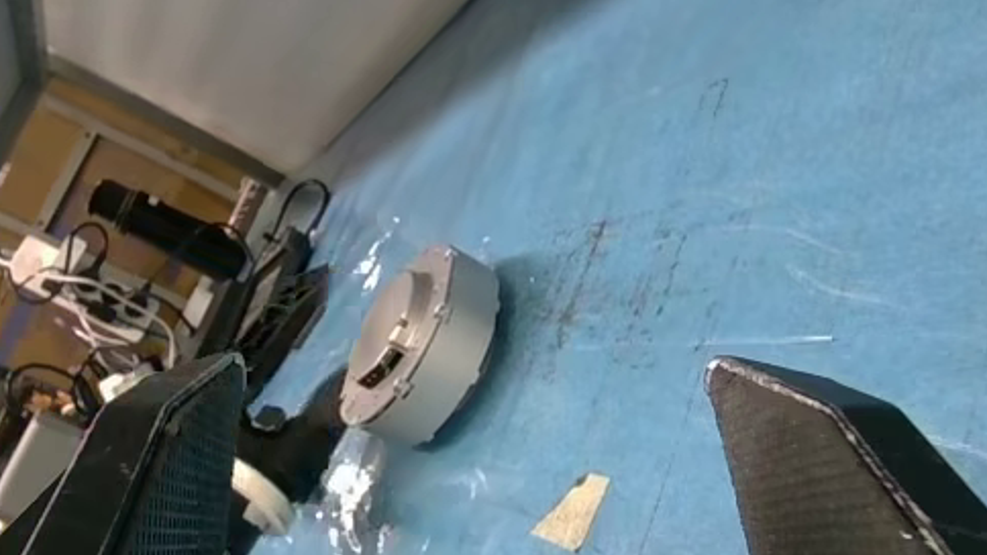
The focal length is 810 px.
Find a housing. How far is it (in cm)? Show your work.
Position in the image: (425, 343)
Opposite edges: (391, 442), (455, 250)
Size in pixels = sqrt((455 - 391)^2 + (442 - 250)^2) = 202 px
Actual size: about 8.6 cm
Distance from the camera = focal length * actual size / size in pixels = 810 * 8.6 / 202 = 34.5 cm
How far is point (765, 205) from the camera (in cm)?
22.5
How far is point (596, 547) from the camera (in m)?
0.227
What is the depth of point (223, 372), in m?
0.099
